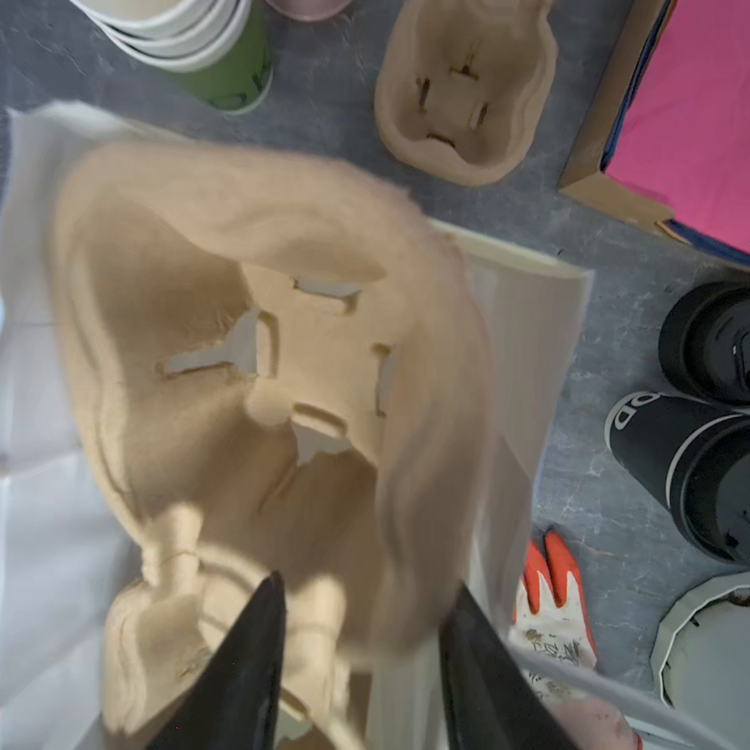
**Should the black lid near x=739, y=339 be slid right or left to be centred horizontally, assuming the camera doesn't move?**
left

**From what you can see on screen, is the black lid up or down from the tan pulp cup carrier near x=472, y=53?**
down

**To back the gripper away from the tan pulp cup carrier along the image's horizontal axis, should it move left or right?**
left

